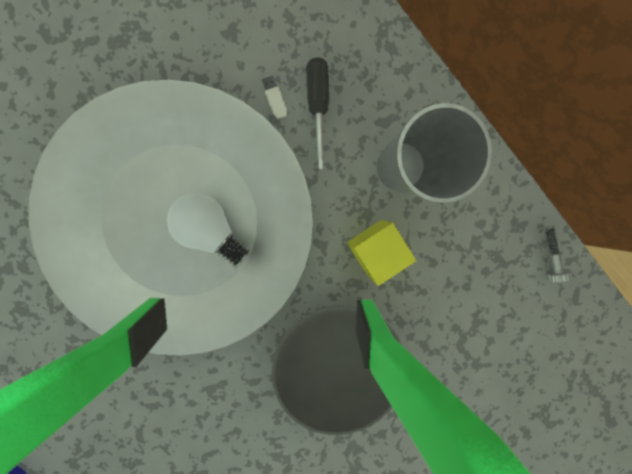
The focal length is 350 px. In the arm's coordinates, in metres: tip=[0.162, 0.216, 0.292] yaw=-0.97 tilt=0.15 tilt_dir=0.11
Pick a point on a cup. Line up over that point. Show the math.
Cup: at (437, 154)
Going straight down, the gripper lands at: (277, 242)
Offset right in the image ≈ 0.155 m
Offset up in the image ≈ 0.090 m
Image right, in the arm's axes = (cos(yaw), sin(yaw)) = (cos(-0.97), sin(-0.97)) = (0.565, -0.825)
Image up, in the arm's axes = (-sin(yaw), cos(yaw)) = (0.825, 0.565)
Move = offset right * image right + offset up * image up = 0.155 * (0.565, -0.825) + 0.090 * (0.825, 0.565) = (0.162, -0.077) m
Target = tip + move = (0.162, 0.216) + (0.162, -0.077) = (0.324, 0.139) m
Distance to move = sqrt(0.162^2 + (-0.077)^2) = 0.179 m
Lined up before moving (within 0.02 m)? 0.179 >= 0.02, so no
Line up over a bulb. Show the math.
Bulb: at (203, 227)
Going straight down, the gripper lands at: (277, 242)
Offset right in the image ≈ -0.065 m
Offset up in the image ≈ 0.019 m
Image right, in the arm's axes = (cos(yaw), sin(yaw)) = (cos(-0.97), sin(-0.97)) = (0.565, -0.825)
Image up, in the arm's axes = (-sin(yaw), cos(yaw)) = (0.825, 0.565)
Move = offset right * image right + offset up * image up = -0.065 * (0.565, -0.825) + 0.019 * (0.825, 0.565) = (-0.021, 0.064) m
Target = tip + move = (0.162, 0.216) + (-0.021, 0.064) = (0.141, 0.280) m
Distance to move = sqrt((-0.021)^2 + 0.064^2) = 0.067 m
Lined up before moving (within 0.02 m)? 0.067 >= 0.02, so no
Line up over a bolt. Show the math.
Bolt: at (555, 258)
Going straight down, the gripper lands at: (277, 242)
Offset right in the image ≈ 0.302 m
Offset up in the image ≈ -0.016 m
Image right, in the arm's axes = (cos(yaw), sin(yaw)) = (cos(-0.97), sin(-0.97)) = (0.565, -0.825)
Image up, in the arm's axes = (-sin(yaw), cos(yaw)) = (0.825, 0.565)
Move = offset right * image right + offset up * image up = 0.302 * (0.565, -0.825) + (-0.016) * (0.825, 0.565) = (0.157, -0.258) m
Target = tip + move = (0.162, 0.216) + (0.157, -0.258) = (0.319, -0.042) m
Distance to move = sqrt(0.157^2 + (-0.258)^2) = 0.302 m
Lined up before moving (within 0.02 m)? 0.302 >= 0.02, so no
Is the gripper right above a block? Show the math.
Block: at (381, 251)
Going straight down, the gripper lands at: (277, 242)
Offset right in the image ≈ 0.100 m
Offset up in the image ≈ -0.003 m
Image right, in the arm's axes = (cos(yaw), sin(yaw)) = (cos(-0.97), sin(-0.97)) = (0.565, -0.825)
Image up, in the arm's axes = (-sin(yaw), cos(yaw)) = (0.825, 0.565)
Move = offset right * image right + offset up * image up = 0.100 * (0.565, -0.825) + (-0.003) * (0.825, 0.565) = (0.054, -0.084) m
Target = tip + move = (0.162, 0.216) + (0.054, -0.084) = (0.216, 0.132) m
Distance to move = sqrt(0.054^2 + (-0.084)^2) = 0.100 m
Lined up (within 0.02 m)? 0.100 >= 0.02, so no
